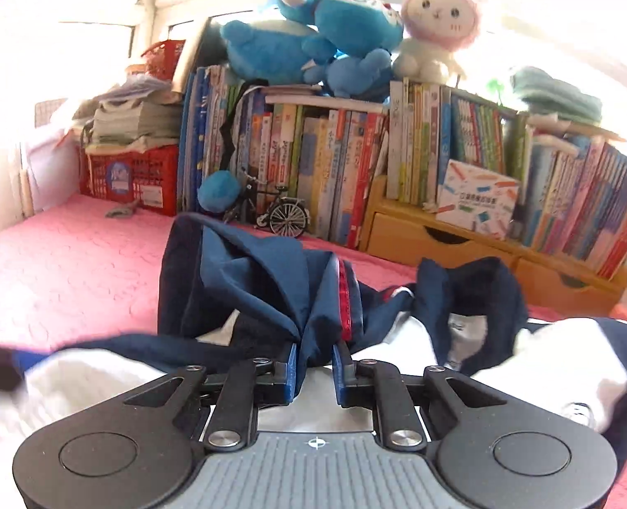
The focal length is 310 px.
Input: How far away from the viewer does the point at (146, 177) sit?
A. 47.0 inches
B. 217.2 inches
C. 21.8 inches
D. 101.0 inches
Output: C
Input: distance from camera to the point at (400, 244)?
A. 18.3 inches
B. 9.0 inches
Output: A
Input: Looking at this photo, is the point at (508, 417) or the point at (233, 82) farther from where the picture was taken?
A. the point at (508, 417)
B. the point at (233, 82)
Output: B
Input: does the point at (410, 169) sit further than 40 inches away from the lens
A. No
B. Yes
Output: A
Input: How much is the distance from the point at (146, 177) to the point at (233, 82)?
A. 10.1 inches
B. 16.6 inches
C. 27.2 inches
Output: A
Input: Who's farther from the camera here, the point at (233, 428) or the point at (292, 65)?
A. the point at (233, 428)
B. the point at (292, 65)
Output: B
